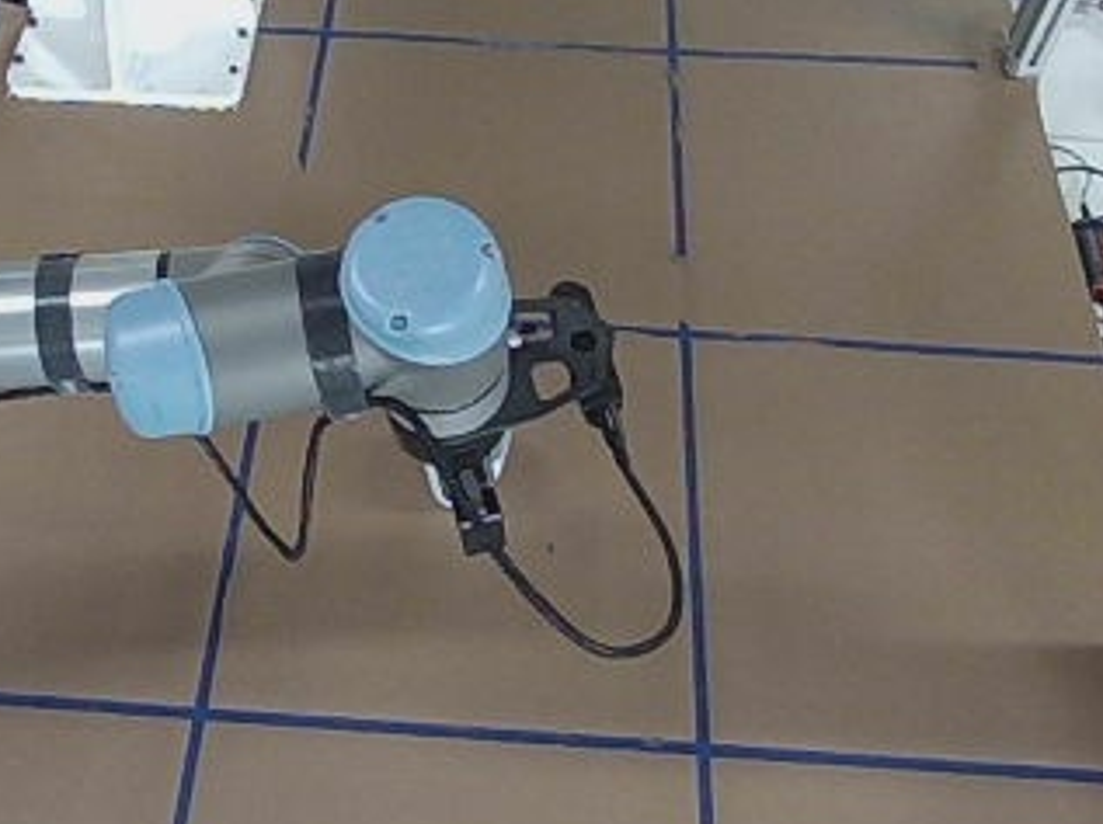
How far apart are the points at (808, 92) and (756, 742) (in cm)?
75.3
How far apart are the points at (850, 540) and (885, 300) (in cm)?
27.7
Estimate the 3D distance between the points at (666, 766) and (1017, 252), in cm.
66.5
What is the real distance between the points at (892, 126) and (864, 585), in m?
0.562
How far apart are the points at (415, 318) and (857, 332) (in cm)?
78.4
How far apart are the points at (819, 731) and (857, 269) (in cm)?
48.7
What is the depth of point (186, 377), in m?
0.600
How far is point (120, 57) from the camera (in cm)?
139.5
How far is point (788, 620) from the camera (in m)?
1.067
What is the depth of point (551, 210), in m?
1.330
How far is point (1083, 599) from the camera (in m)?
1.081
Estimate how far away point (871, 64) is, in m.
1.457
